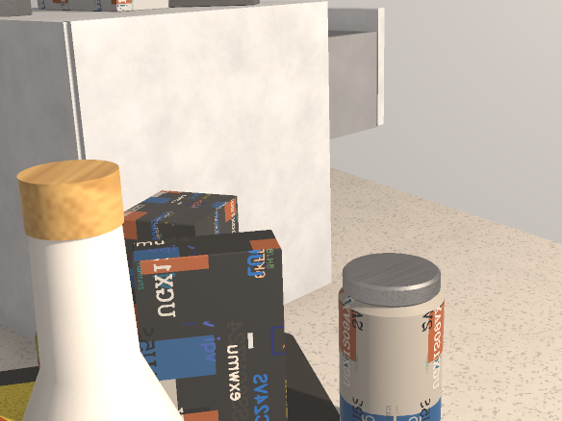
How much farther from the camera is the spot at pixel <321, 412> than the jar at <391, 349>? 12 cm.
How far into the scene is the nut at <11, 6>, counting from the camera? 73 cm.
What is the depth value of the spot at pixel <325, 204>? 89 cm.
Could you estimate how far the spot at pixel <82, 223> is from the camera? 23 cm.
What's the range from the camera to the spot at pixel <145, 393>? 25 cm.
Quick sanity check: the spot at pixel <248, 322> more than 30 cm out from the camera? Yes.
